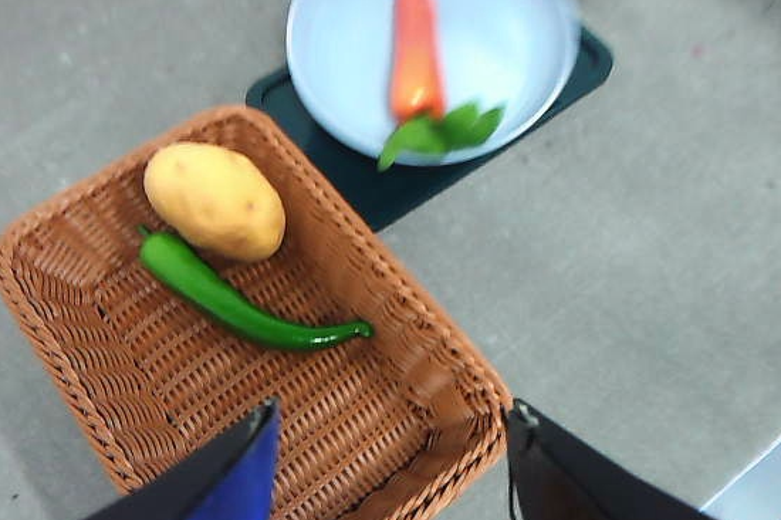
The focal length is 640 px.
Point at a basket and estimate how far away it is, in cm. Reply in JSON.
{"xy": [64, 363], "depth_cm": 36.2}
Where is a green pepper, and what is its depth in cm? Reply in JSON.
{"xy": [235, 307], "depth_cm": 40.1}
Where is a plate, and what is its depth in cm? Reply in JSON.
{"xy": [342, 36], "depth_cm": 53.3}
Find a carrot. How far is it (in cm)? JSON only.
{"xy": [415, 43], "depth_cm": 50.7}
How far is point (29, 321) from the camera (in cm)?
37.6
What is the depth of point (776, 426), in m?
0.41
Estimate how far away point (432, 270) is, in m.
0.46
